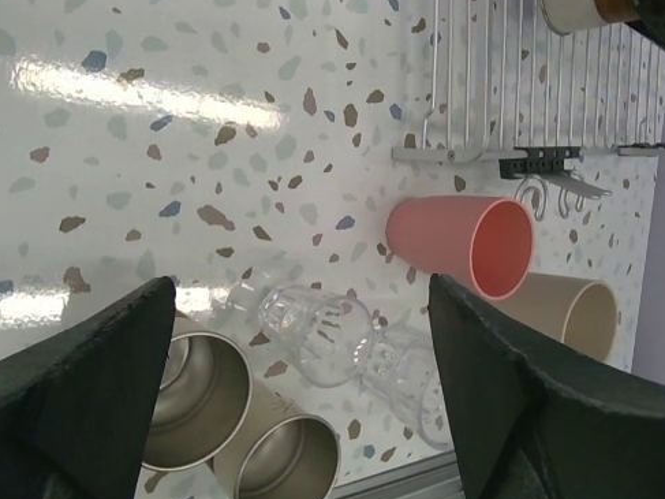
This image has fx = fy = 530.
From the viewpoint of this photo, the beige cup at x=276, y=469 is 38.2 centimetres away.
The side of the gripper that the coral-red cup at x=467, y=238 is on is the right.
The forward distance from the fingertips along the approach axis to the coral-red cup at x=467, y=238 is 14.8 centimetres.
The lateral shift required before the jaws line up with the beige cup at x=276, y=469 is 3.2 centimetres left.
